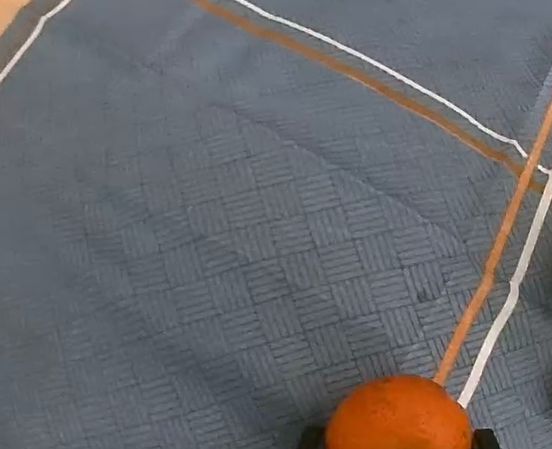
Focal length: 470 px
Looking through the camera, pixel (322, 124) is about 5.6 in away.
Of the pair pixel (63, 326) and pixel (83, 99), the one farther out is pixel (83, 99).
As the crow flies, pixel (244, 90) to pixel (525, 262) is 4.1 in.
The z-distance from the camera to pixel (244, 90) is 5.8 in.
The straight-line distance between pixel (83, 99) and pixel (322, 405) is 5.0 in.
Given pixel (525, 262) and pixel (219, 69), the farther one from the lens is pixel (219, 69).
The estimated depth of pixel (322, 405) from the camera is 4.7 in.
